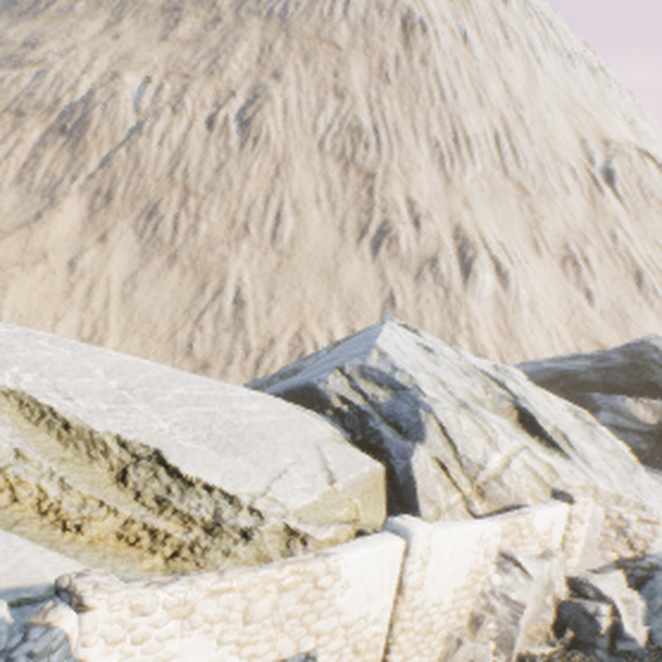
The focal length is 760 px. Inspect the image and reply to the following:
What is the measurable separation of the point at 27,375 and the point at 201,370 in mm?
28407

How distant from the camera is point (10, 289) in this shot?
4426 centimetres

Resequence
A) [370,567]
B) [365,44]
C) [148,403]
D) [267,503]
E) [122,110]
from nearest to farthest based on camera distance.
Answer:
[370,567], [267,503], [148,403], [122,110], [365,44]

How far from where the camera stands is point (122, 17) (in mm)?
77921

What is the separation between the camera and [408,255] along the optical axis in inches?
2055

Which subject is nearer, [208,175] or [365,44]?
[208,175]

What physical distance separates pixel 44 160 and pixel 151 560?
165ft

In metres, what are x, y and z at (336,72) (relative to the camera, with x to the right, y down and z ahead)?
(0.01, -21.23, 66.89)

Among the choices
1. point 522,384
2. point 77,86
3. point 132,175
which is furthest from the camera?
point 77,86

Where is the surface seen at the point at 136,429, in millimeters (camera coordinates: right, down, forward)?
(-3786, 1920, 14234)

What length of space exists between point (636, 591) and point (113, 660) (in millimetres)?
13930

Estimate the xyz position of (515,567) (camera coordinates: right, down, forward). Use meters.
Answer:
(3.69, 4.89, 15.67)

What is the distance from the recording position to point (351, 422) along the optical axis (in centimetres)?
1973

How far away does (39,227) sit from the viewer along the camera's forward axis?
50.1 meters

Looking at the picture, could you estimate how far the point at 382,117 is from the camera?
63.4 meters

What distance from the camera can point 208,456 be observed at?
14712 mm

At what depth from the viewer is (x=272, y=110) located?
61255mm

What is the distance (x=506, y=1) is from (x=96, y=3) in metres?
42.3

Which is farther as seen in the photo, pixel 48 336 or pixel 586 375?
pixel 586 375

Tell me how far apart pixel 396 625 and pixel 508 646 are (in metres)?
3.67

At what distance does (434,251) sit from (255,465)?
1542 inches

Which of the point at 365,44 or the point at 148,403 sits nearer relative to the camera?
the point at 148,403

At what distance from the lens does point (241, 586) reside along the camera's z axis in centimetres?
1008
